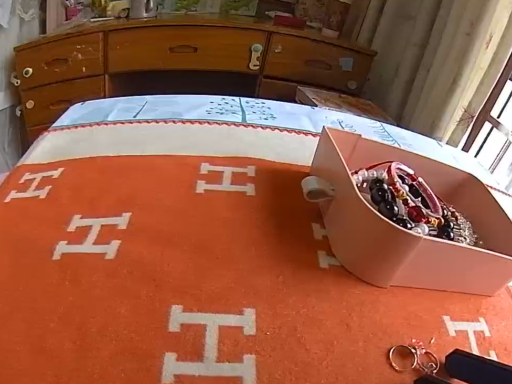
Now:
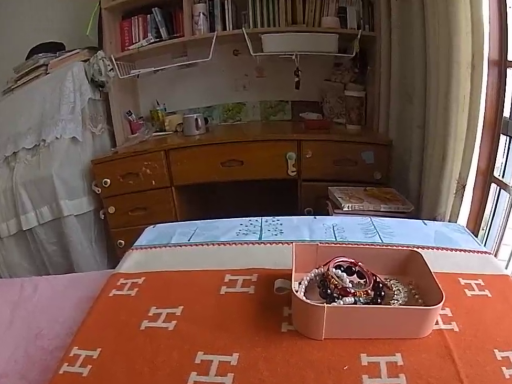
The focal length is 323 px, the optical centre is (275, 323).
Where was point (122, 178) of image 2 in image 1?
[47, 65]
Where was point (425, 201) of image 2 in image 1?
[415, 121]
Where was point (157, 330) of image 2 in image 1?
[84, 259]
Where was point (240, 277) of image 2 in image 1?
[225, 168]
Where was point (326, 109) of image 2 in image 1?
[299, 11]
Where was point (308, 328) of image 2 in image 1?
[373, 265]
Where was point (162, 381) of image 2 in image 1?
[106, 376]
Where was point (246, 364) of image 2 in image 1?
[274, 333]
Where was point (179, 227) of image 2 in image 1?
[119, 102]
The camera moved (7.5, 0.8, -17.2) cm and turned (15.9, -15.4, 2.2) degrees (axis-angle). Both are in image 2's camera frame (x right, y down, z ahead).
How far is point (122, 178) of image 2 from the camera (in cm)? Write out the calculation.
Match in image 1: (47, 65)
Lens distortion: too large to triangulate
Depth by eye ≈ 109.5 cm
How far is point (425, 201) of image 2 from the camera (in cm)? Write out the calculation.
Match in image 1: (415, 121)
Lens distortion: too large to triangulate
Depth by eye ≈ 79.7 cm
